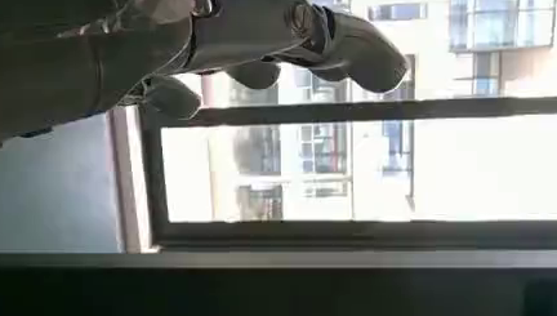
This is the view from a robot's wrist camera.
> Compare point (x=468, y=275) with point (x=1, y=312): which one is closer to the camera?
Point (x=468, y=275), I think.
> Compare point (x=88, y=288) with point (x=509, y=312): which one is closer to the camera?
Point (x=509, y=312), I think.
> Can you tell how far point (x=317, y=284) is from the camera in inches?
Depth: 11.8 inches.
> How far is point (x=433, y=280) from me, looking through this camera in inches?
Maybe 11.2 inches.
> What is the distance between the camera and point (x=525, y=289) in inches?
Looks like 10.8 inches.
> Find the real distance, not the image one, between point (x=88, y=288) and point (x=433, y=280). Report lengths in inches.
Straight line: 8.0 inches.
